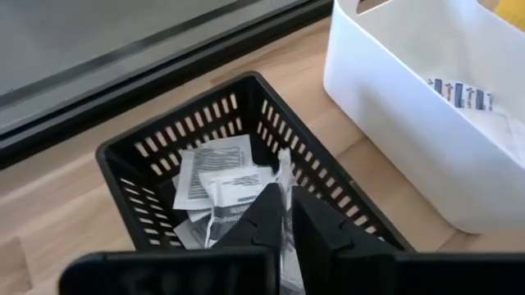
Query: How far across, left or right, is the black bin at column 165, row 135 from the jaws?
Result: Left 7.5 centimeters.
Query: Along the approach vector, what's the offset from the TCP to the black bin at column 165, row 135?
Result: Approx. 6.7 centimeters.
